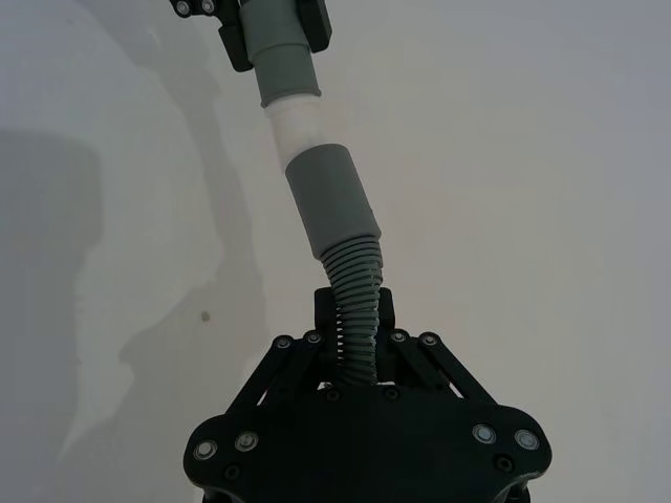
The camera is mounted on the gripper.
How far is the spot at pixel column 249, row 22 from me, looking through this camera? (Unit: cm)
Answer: 15
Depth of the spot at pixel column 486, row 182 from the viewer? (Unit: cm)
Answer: 37
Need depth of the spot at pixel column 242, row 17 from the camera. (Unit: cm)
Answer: 15
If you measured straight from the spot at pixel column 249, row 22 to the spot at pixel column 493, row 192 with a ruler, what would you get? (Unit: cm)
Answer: 28
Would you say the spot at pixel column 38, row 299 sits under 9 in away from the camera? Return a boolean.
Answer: True
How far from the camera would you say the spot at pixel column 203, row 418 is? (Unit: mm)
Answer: 197
